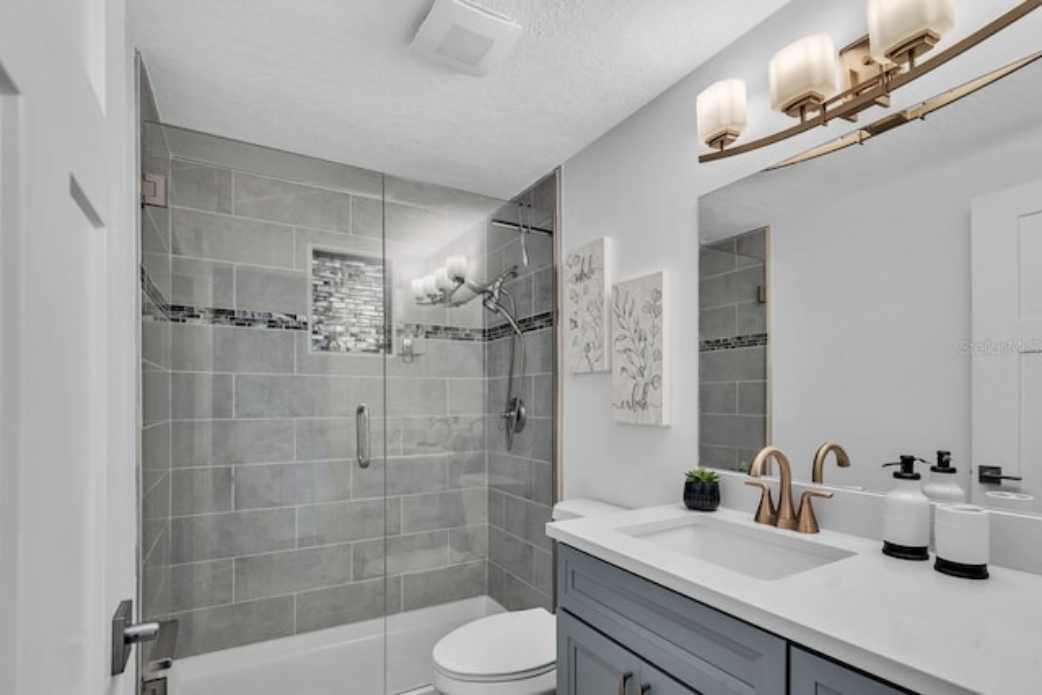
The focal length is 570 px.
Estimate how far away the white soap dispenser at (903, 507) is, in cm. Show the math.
Edge pixels: (909, 454), (905, 559)
Real size ≈ 23.3 cm
Size in pixels = √((909 − 905)² + (559 − 454)²) = 105 px
Distance = focal length × real size / size in pixels = 570 × 23.3 / 105 = 126.5 cm
